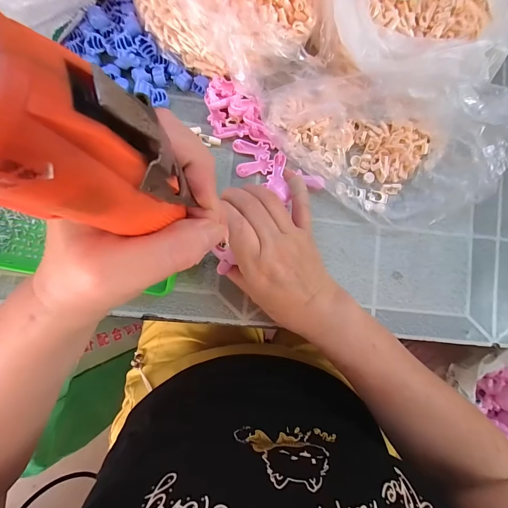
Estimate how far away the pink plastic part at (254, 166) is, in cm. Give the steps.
Opposite edges: (235, 169), (272, 166)
Physical span ≈ 4.0 cm
Span in pixels = sqrt((272 - 235)^2 + (169 - 166)^2) = 37 px
Focal length ≈ 300 px
Distance from the camera = focal length * physical span / span in pixels = 300 * 4.0 / 37 = 32.4 cm
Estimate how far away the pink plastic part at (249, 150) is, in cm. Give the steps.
Opposite edges: (232, 146), (270, 152)
Physical span ≈ 4.2 cm
Span in pixels = sqrt((270 - 232)^2 + (152 - 146)^2) = 38 px
Distance from the camera = focal length * physical span / span in pixels = 300 * 4.2 / 38 = 33.2 cm
